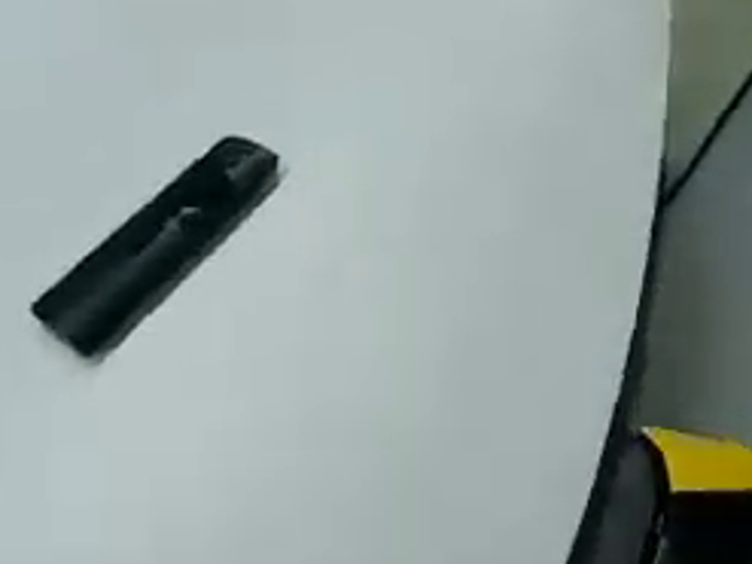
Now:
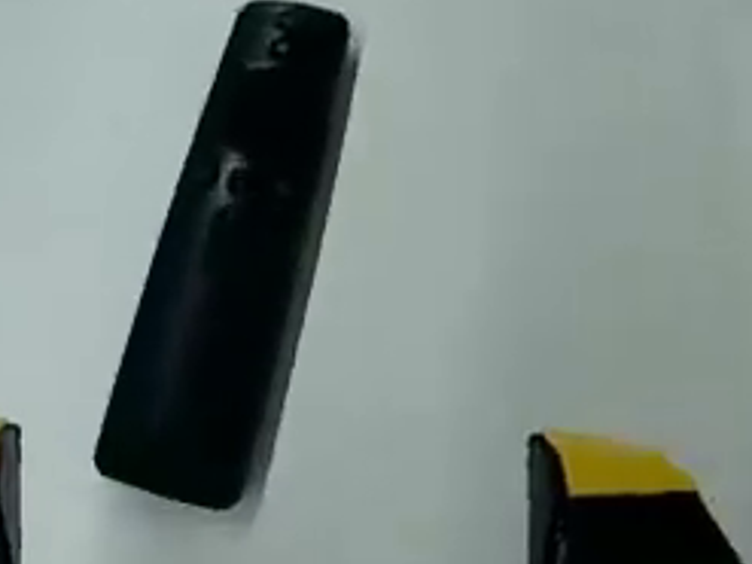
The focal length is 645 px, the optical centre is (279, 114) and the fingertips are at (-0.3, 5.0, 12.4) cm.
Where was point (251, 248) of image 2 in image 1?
[164, 255]
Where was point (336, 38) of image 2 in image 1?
[267, 167]
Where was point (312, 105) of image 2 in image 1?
[235, 197]
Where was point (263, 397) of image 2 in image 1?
[125, 322]
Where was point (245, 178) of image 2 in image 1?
[191, 219]
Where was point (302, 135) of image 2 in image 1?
[222, 211]
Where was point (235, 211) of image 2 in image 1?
[176, 234]
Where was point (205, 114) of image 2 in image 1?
[175, 183]
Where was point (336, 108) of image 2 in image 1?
[251, 205]
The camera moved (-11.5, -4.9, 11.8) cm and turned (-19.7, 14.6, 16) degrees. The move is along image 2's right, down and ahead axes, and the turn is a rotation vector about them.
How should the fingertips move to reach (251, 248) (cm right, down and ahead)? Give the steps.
Same point in image 1: (164, 255)
Lens distortion: small
Corrected for the turn = (164, 255) rotated by (19.7, -14.6, -16) degrees = (4, 86)
Parallax in x = 4 − 251 = -247 px
Pixels from centre = 4 − 279 = -275 px
Depth = (focal length × move right − pixels from centre × move ahead) ÷ parallax = (645 × (-11.5) − (-275) × 11.8) ÷ (-247) = (-7417.5 − (-3245)) ÷ (-247) = -4172.5 ÷ (-247) = 16.9 cm
Right of the camera = (x − centre x) × depth ÷ focal length = (251 − 279) × 16.9 ÷ 645 = -0.7 cm
Down from the camera = (y − centre y) × depth ÷ focal length = (248 − 114) × 16.9 ÷ 645 = 3.5 cm
Offset = (right, down, depth) − fingertips = (-0.7, 3.5, 16.9) − (-0.3, 5.0, 12.4) = (-0.4, -1.5, 4.5) cm
Is that point where the fingertips would close? no
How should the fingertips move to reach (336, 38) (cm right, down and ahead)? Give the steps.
Same point in image 1: (267, 167)
Lens distortion: small
Corrected for the turn = (267, 167) rotated by (19.7, -14.6, -16) degrees = (79, -34)
Parallax in x = 79 − 336 = -257 px
Pixels from centre = 79 − 279 = -200 px
Depth = (focal length × move right − pixels from centre × move ahead) ÷ parallax = (645 × (-11.5) − (-200) × 11.8) ÷ (-257) = (-7417.5 − (-2360)) ÷ (-257) = -5057.5 ÷ (-257) = 19.7 cm
Right of the camera = (x − centre x) × depth ÷ focal length = (336 − 279) × 19.7 ÷ 645 = 1.7 cm
Down from the camera = (y − centre y) × depth ÷ focal length = (38 − 114) × 19.7 ÷ 645 = -2.3 cm
Offset = (right, down, depth) − fingertips = (1.7, -2.3, 19.7) − (-0.3, 5.0, 12.4) = (2.0, -7.3, 7.3) cm
Is that point where the fingertips would close? no
